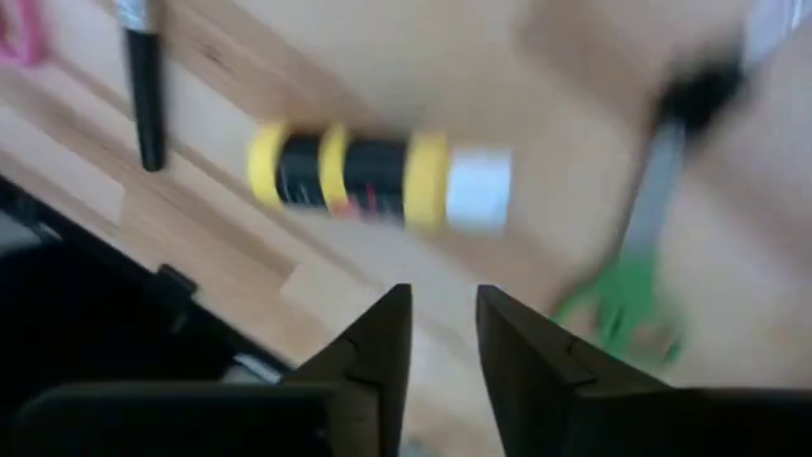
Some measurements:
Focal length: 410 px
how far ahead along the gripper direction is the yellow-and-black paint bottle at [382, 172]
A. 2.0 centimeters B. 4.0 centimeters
B.
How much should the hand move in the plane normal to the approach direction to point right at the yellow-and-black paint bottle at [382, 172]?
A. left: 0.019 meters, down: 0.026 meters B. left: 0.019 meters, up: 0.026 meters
B.
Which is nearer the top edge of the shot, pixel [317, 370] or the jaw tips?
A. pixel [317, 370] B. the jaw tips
B.
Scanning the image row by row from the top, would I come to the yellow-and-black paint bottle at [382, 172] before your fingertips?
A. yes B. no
A.
